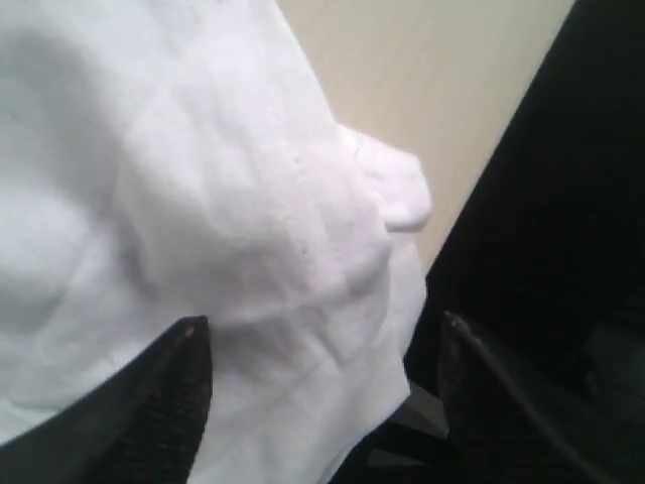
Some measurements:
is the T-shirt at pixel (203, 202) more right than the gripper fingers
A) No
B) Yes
A
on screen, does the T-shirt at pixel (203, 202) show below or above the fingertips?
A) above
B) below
A
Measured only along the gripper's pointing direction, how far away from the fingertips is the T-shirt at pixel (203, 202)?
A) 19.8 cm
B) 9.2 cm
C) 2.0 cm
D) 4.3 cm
C
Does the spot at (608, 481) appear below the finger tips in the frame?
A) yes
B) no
A
